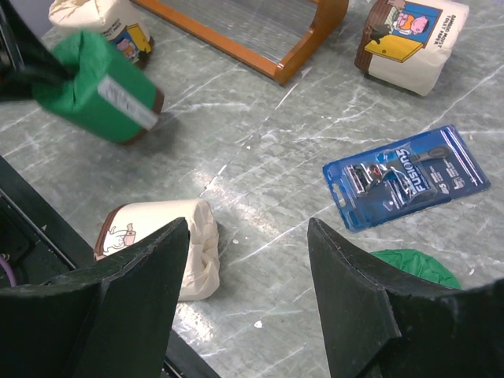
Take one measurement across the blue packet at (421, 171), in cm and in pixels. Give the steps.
Physical span ≈ 19.7 cm
Opposite edges: (334, 200), (472, 155)
Span in pixels = √((472 − 334)² + (200 − 155)²) = 145 px
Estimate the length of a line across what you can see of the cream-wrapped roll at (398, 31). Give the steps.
Physical span ≈ 11.3 cm
Opposite edges: (367, 19), (451, 53)
Span in pixels = √((451 − 367)² + (53 − 19)²) = 91 px
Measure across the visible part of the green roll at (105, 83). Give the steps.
Physical span ≈ 10.5 cm
Opposite edges: (81, 127), (122, 54)
Span in pixels = √((122 − 81)² + (127 − 54)²) = 84 px
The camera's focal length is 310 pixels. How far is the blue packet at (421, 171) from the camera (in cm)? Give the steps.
Distance = focal length × physical span ÷ span in pixels = 310 × 19.7 ÷ 145 = 42.1 cm
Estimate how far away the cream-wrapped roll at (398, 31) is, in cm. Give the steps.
Distance = focal length × physical span ÷ span in pixels = 310 × 11.3 ÷ 91 = 38.5 cm
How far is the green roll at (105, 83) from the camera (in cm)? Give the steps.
Distance = focal length × physical span ÷ span in pixels = 310 × 10.5 ÷ 84 = 38.8 cm
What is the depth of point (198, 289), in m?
0.320
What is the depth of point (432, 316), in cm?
4.6
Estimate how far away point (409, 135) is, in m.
0.442
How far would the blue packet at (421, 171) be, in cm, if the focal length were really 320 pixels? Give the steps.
Distance = focal length × physical span ÷ span in pixels = 320 × 19.7 ÷ 145 = 43.5 cm
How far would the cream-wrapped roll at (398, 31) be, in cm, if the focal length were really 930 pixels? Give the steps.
Distance = focal length × physical span ÷ span in pixels = 930 × 11.3 ÷ 91 = 115.5 cm
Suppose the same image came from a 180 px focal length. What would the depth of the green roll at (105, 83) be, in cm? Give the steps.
Distance = focal length × physical span ÷ span in pixels = 180 × 10.5 ÷ 84 = 22.5 cm
